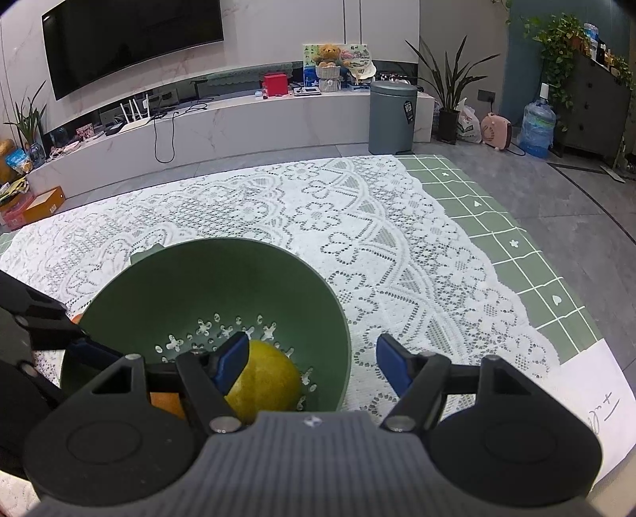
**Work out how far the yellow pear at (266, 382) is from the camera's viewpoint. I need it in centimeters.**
Depth: 16.4 centimeters.

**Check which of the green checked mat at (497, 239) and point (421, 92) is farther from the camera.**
Point (421, 92) is deeper.

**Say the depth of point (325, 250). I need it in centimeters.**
About 33.6 centimeters from the camera.

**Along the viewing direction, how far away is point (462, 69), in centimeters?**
138.1 centimeters.

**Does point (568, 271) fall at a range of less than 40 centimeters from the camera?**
No.

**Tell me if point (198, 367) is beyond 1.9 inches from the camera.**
Yes.

